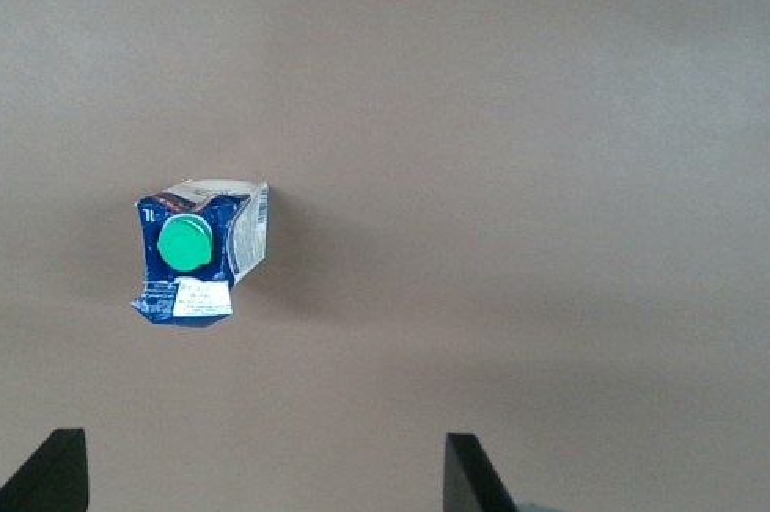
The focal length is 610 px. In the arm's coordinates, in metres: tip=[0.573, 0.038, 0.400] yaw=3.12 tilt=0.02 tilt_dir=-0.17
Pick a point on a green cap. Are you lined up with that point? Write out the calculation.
Green cap: at (187, 236)
Going straight down, the gripper lands at: (306, 242)
Error right in the image ~ -0.066 m
Error up in the image ~ 0.032 m
Image right, in the arm's axes = (cos(yaw), sin(yaw)) = (cos(3.12), sin(3.12)) = (-1.000, 0.022)
Image up, in the arm's axes = (-sin(yaw), cos(yaw)) = (-0.022, -1.000)
Move = error right * image right + error up * image up = -0.066 * (-1.000, 0.022) + 0.032 * (-0.022, -1.000) = (0.065, -0.033) m
New position = tip + move = (0.573, 0.038) + (0.065, -0.033) = (0.638, 0.005) m
Distance to move = sqrt(0.065**2 + (-0.033)**2) = 0.073 m
Lined up (within 0.02 m)? 0.073 >= 0.02, so no
